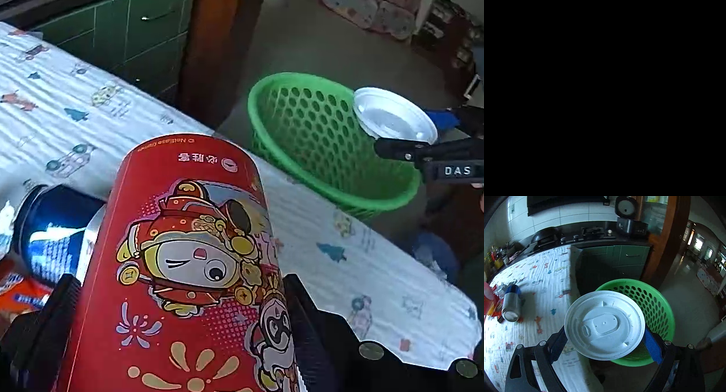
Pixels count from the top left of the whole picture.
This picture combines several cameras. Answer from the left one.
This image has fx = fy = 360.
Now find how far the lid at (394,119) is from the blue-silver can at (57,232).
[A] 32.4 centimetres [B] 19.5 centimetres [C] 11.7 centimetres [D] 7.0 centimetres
[A] 32.4 centimetres
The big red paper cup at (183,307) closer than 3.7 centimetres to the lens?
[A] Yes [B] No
[B] No
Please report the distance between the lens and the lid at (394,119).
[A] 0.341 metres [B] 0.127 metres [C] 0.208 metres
[A] 0.341 metres
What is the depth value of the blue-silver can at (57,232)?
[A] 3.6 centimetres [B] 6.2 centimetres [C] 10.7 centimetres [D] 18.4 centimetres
[D] 18.4 centimetres
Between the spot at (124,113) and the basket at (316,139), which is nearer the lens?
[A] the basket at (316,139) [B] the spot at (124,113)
[B] the spot at (124,113)
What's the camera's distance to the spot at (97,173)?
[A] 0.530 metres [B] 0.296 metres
[B] 0.296 metres
